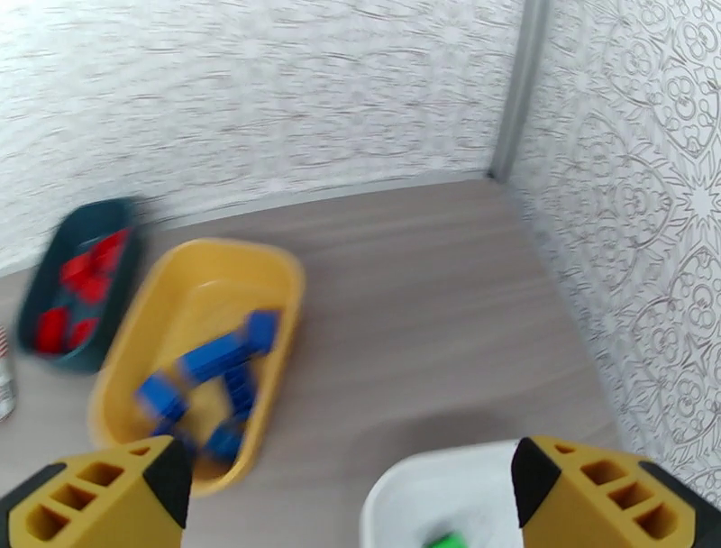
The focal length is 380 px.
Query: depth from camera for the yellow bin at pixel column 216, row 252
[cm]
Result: 39.4 cm
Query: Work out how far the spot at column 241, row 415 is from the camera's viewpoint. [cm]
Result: 31.6 cm
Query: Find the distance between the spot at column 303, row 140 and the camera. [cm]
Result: 49.6 cm
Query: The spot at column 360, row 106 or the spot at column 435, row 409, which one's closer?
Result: the spot at column 435, row 409
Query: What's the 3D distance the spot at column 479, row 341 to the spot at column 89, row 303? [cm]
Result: 48.6 cm
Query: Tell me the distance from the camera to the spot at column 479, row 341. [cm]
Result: 38.2 cm
